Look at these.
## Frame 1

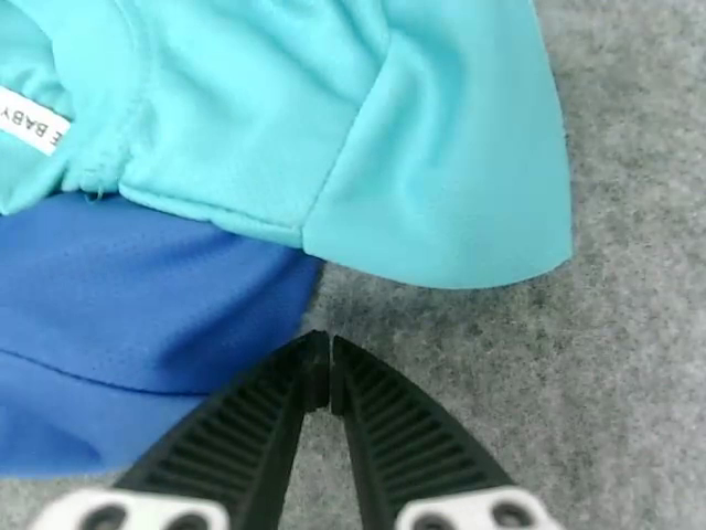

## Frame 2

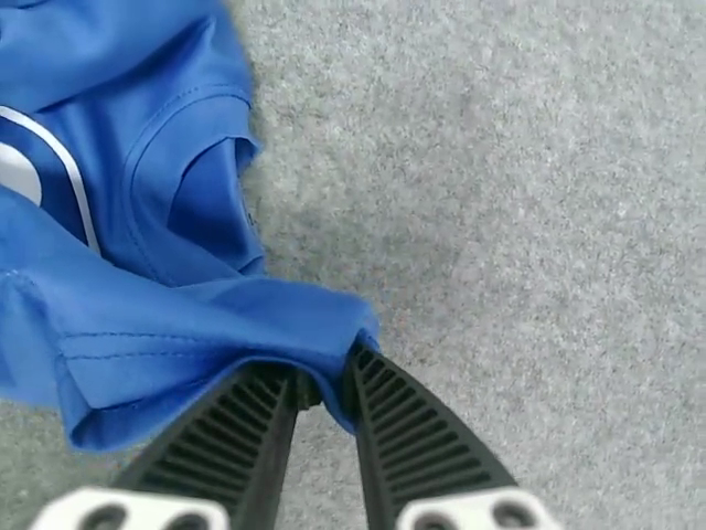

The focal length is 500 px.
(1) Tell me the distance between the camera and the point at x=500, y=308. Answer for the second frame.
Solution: 301 mm
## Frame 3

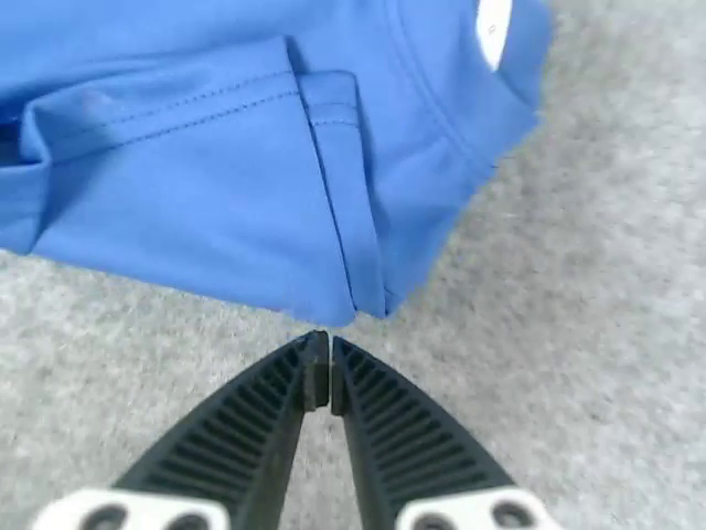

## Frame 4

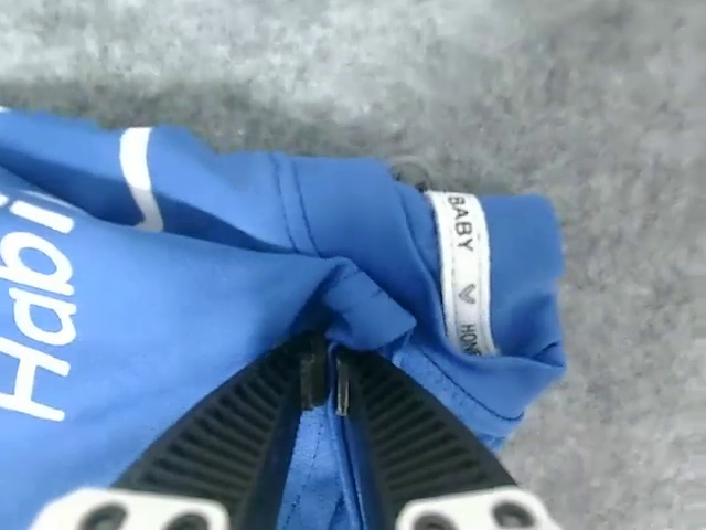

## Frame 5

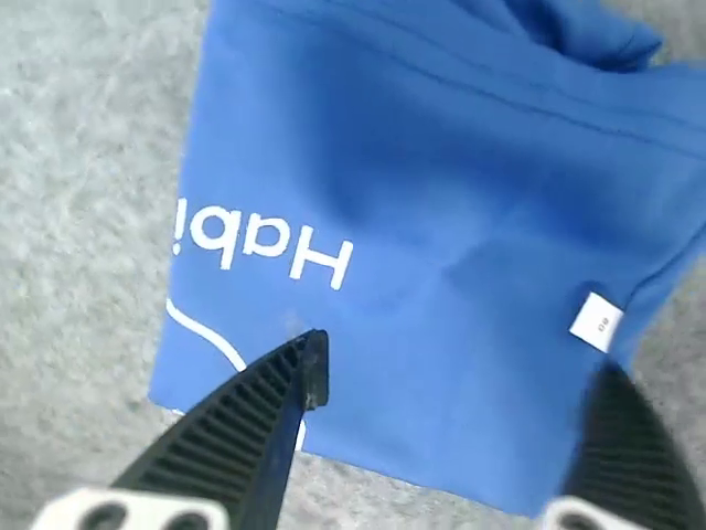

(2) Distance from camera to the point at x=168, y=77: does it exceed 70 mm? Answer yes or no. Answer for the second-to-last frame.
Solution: Yes
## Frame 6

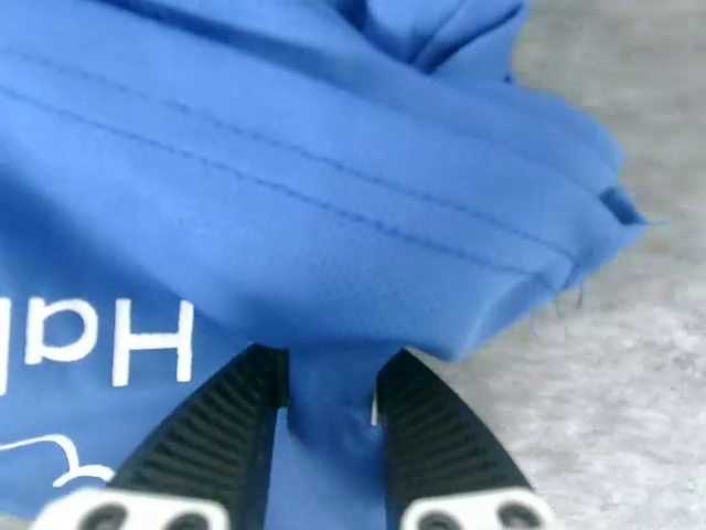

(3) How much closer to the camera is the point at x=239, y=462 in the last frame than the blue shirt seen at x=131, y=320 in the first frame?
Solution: 29 mm
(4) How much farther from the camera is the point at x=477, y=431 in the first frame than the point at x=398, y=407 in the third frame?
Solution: 34 mm
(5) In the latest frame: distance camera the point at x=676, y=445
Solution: 149 mm
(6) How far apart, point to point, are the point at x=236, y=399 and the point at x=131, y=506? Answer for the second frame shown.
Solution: 33 mm
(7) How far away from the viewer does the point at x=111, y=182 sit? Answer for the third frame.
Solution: 140 mm
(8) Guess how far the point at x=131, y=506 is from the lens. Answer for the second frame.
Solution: 71 mm
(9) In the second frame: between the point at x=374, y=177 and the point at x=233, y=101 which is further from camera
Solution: The point at x=374, y=177
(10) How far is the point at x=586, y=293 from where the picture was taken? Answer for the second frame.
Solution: 327 mm
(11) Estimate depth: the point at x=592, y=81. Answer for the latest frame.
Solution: 106 mm
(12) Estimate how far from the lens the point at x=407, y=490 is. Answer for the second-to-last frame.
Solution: 209 mm
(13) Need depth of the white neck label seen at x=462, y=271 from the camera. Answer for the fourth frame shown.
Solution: 114 mm
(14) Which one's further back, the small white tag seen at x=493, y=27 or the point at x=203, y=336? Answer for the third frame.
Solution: The point at x=203, y=336
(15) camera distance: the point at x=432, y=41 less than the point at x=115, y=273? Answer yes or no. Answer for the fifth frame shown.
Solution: Yes
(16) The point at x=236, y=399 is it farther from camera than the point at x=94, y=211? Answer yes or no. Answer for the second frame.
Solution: No
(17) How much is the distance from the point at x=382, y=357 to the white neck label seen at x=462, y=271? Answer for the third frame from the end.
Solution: 28 mm
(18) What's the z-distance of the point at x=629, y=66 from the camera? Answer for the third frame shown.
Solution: 186 mm
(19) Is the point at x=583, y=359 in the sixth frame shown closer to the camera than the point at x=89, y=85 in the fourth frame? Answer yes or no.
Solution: No
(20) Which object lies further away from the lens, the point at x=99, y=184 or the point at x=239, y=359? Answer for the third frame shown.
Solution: The point at x=239, y=359
